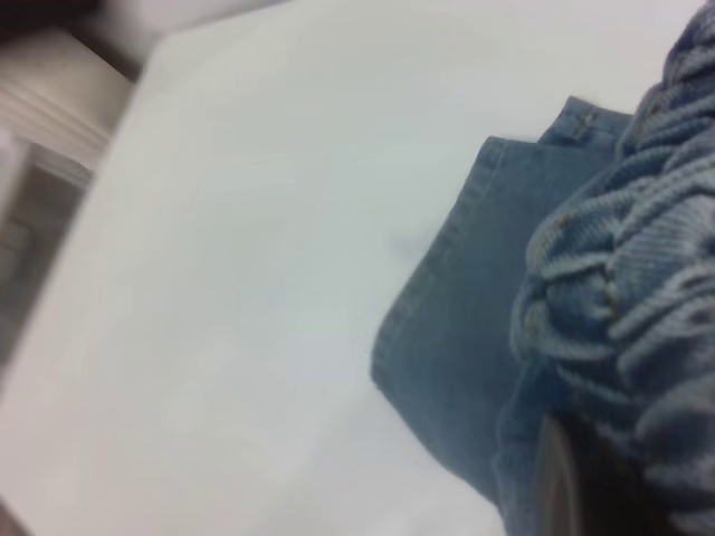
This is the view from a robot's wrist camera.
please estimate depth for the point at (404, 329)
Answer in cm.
41.9 cm

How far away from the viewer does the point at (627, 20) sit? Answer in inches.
15.6 in

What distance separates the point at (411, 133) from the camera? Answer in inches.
19.1 in

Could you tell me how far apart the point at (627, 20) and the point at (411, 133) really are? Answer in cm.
15.3 cm

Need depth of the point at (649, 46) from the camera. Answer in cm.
38.0 cm

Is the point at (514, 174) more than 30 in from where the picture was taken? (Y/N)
N

